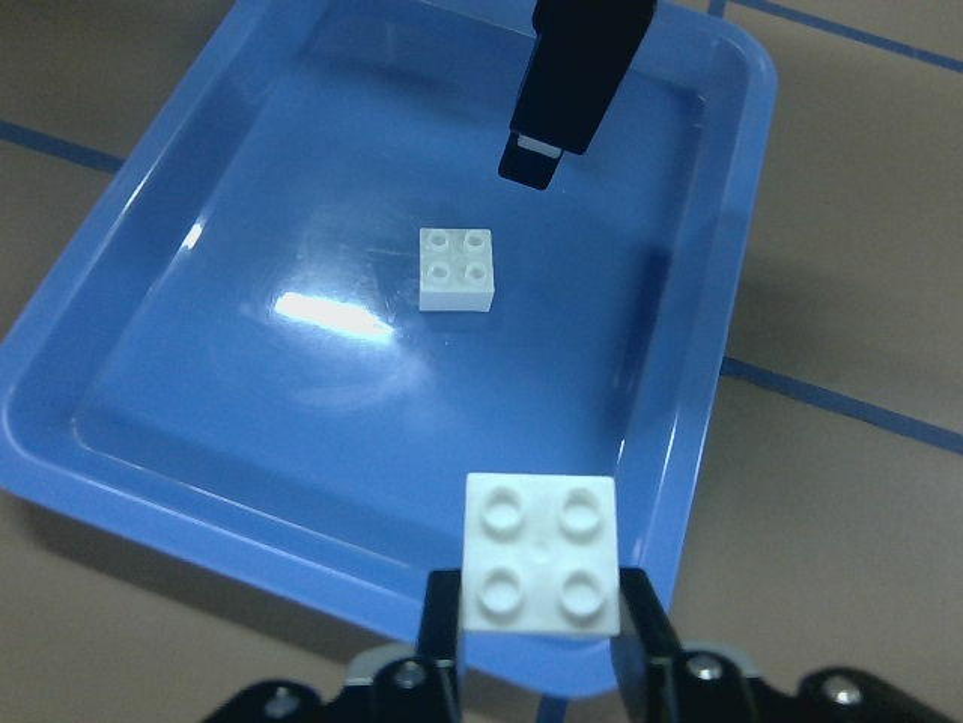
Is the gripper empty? No, the gripper has a block between its fingers.
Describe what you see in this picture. A black gripper holds a white studded toy brick near the edge of a blue tray, which has a similar brick lying in it and a black object reaching in from the top.
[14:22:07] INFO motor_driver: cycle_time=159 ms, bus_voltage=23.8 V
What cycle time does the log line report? The log line reports a cycle time of 159 ms.
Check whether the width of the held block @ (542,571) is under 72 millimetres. yes
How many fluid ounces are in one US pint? There are 16 US fluid ounces in one US pint.
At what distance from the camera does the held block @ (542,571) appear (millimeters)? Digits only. 141
